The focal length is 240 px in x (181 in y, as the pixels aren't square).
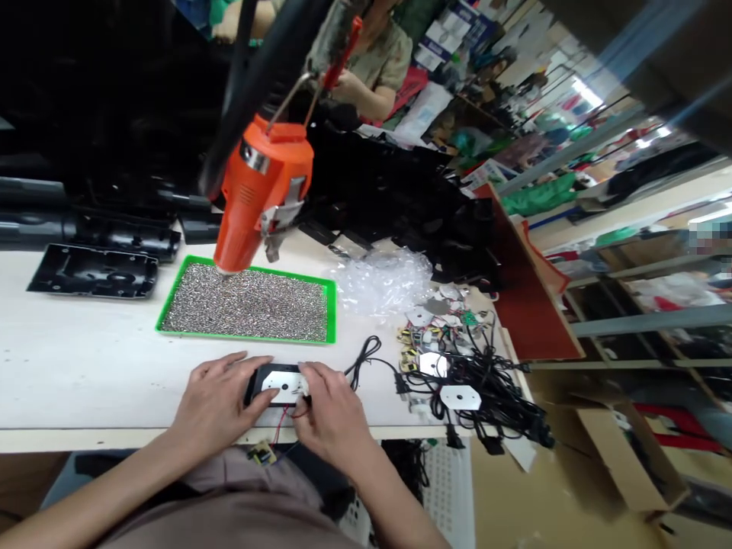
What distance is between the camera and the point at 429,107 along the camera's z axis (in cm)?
309.0

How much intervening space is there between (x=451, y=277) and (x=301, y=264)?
17.35 inches

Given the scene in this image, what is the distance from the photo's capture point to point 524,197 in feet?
10.37

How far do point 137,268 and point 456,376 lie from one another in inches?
24.16

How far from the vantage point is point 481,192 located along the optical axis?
100.5 cm

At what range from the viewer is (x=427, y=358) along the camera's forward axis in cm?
50.5

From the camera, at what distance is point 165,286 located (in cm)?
30.5

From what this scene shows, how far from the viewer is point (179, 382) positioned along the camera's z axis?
26.2cm

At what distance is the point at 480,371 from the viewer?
50.5cm

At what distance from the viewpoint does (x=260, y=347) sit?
34.2 centimetres

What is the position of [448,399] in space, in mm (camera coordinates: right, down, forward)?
(141, 291, 453)

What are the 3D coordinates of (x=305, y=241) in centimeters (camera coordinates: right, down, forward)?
(-13.2, -9.5, 51.1)

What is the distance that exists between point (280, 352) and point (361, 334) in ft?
0.51

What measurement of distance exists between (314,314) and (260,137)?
0.35m

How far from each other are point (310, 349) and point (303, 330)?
48 millimetres

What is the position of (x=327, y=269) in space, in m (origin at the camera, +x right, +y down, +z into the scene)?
(-0.081, -0.014, 0.482)

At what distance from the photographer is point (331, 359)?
0.39 metres
